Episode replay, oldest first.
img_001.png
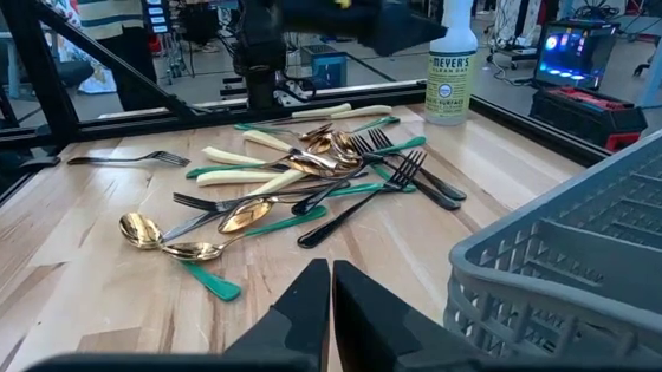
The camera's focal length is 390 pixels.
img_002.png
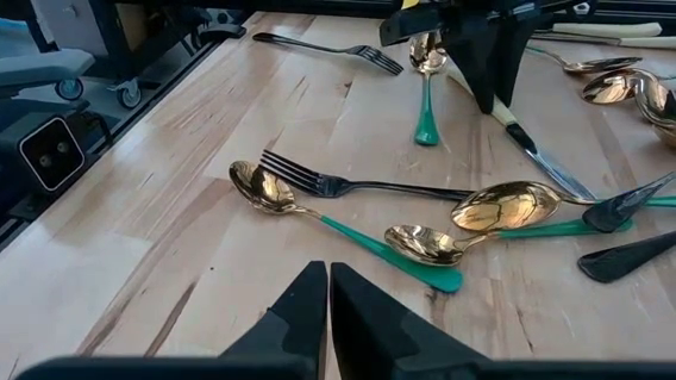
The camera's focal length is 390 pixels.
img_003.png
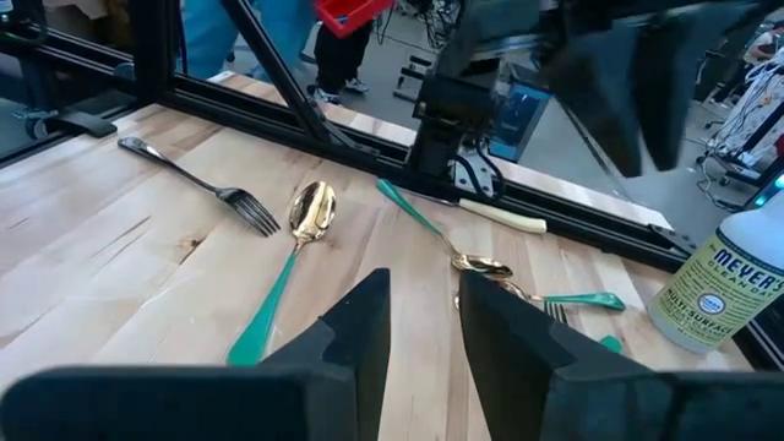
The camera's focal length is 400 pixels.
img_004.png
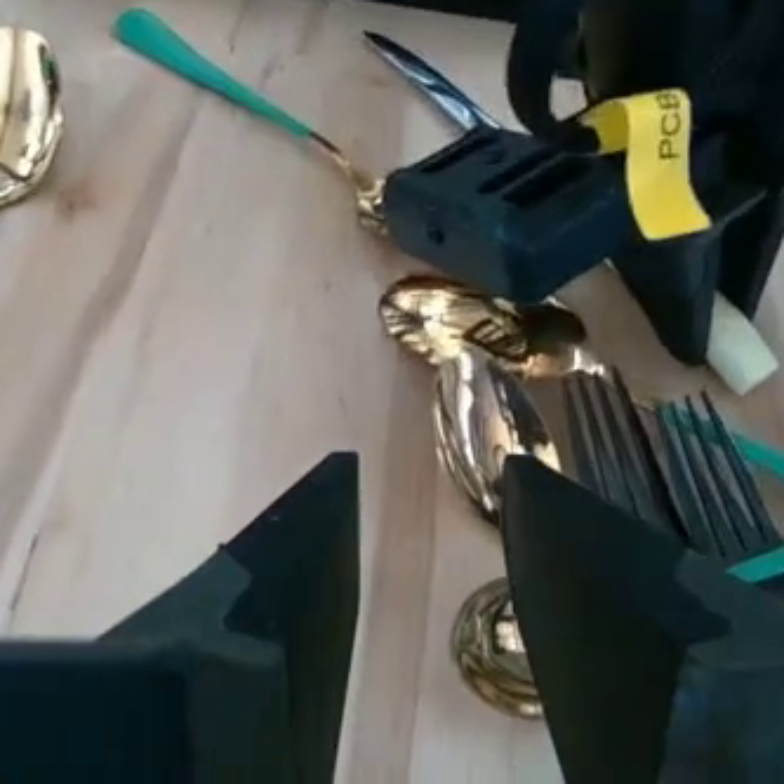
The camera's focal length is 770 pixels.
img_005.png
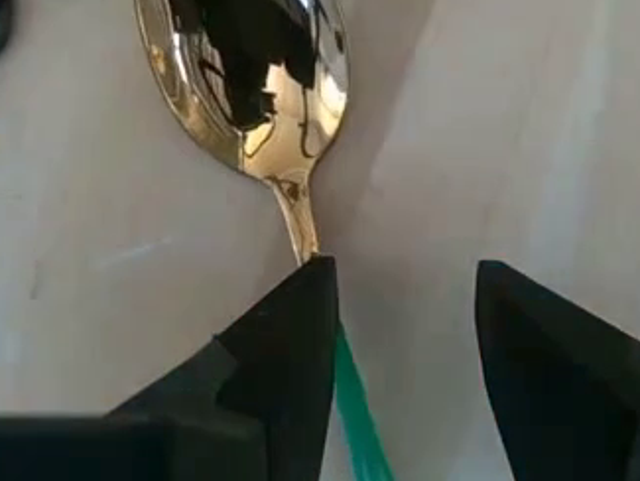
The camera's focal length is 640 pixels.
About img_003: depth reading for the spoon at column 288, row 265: 33.7cm.
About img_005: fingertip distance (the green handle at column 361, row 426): 2.8cm.
